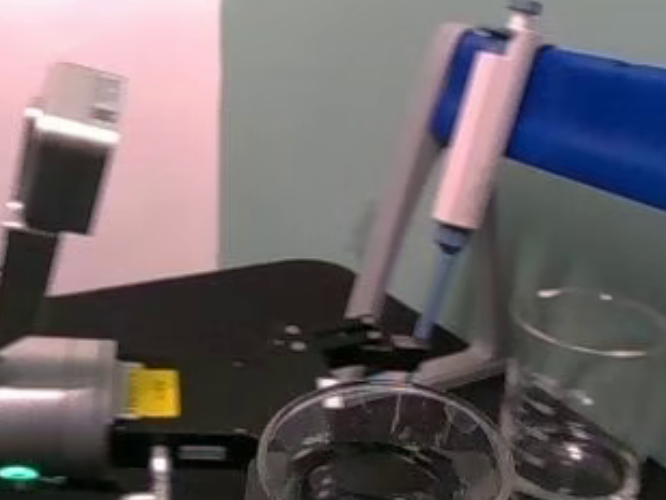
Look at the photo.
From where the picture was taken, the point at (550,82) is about 47.9 cm away.
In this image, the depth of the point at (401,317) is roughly 76.3 cm.
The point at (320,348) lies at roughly 39.3 cm from the camera.
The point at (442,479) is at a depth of 17.0 cm.
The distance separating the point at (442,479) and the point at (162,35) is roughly 93.4 cm.
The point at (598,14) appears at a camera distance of 56.2 cm.
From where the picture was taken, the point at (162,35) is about 102.2 cm away.
